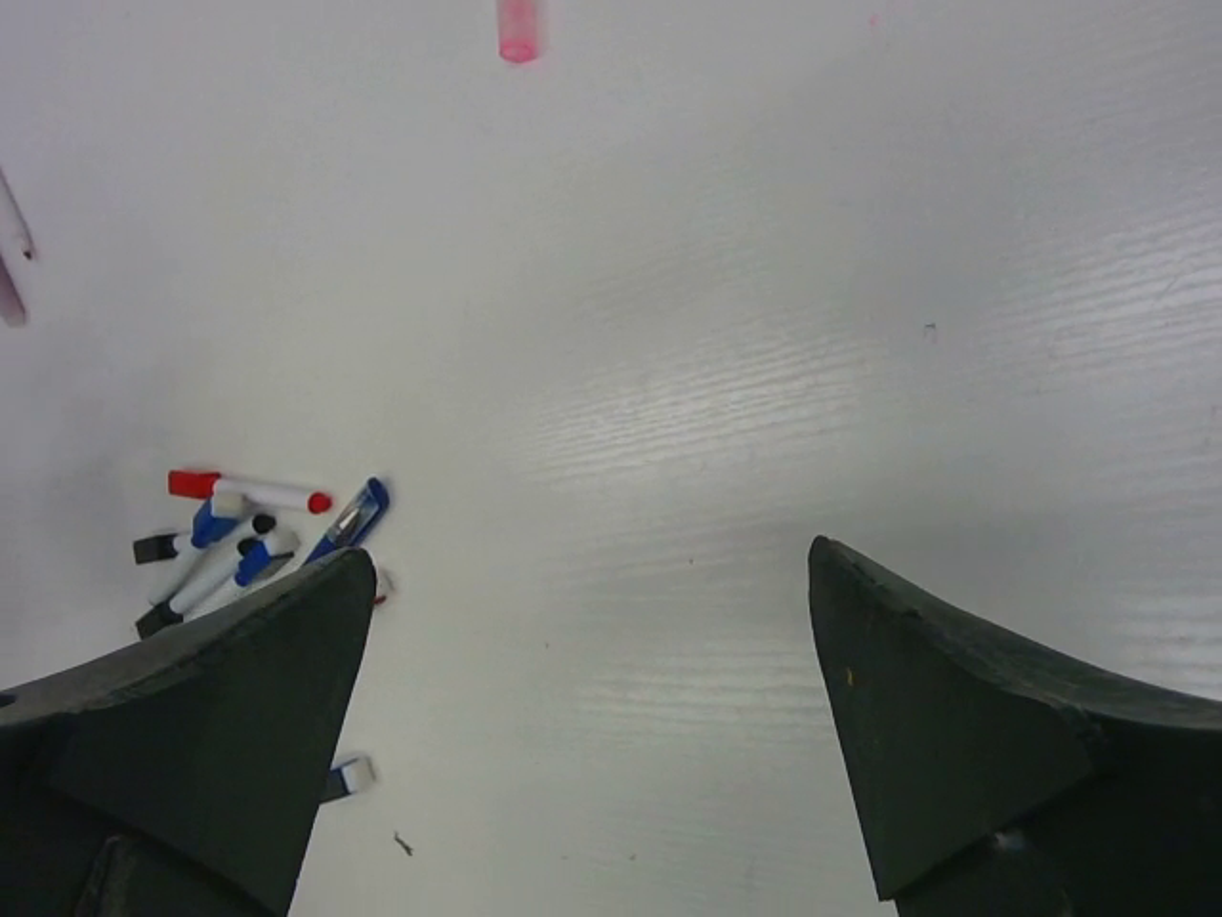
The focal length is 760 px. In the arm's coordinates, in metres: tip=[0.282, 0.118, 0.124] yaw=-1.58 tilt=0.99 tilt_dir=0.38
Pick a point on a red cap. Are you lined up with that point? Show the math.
Red cap: at (193, 486)
Spot straight below the gripper: (763, 526)
Gap right in the picture ≈ -0.280 m
Gap up in the picture ≈ 0.014 m
Picture right, in the arm's axes = (cos(yaw), sin(yaw)) = (cos(-1.58), sin(-1.58)) = (-0.009, -1.000)
Picture up, in the arm's axes = (-sin(yaw), cos(yaw)) = (1.000, -0.009)
Move = gap right * picture right + gap up * picture up = -0.280 * (-0.009, -1.000) + 0.014 * (1.000, -0.009) = (0.017, 0.280) m
Target = tip + move = (0.282, 0.118) + (0.017, 0.280) = (0.299, 0.398) m
Length of the move = sqrt(0.017^2 + 0.280^2) = 0.281 m
Lined up (within 0.02 m)? 0.281 >= 0.02, so no
